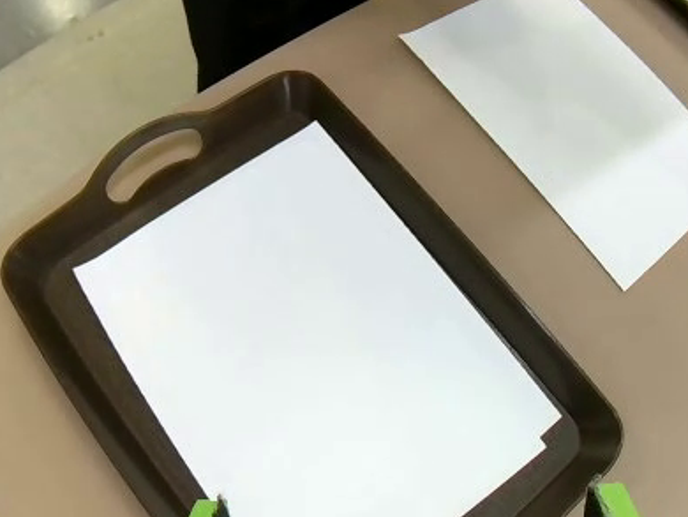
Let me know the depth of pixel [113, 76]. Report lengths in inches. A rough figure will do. Around 58 inches
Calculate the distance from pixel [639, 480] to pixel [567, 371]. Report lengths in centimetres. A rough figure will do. Around 11 centimetres
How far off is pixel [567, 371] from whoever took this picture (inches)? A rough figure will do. Around 17 inches
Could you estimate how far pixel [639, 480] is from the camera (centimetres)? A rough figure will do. Around 42 centimetres
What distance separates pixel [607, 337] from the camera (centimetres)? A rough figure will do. Around 46 centimetres
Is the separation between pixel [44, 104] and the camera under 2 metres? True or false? True
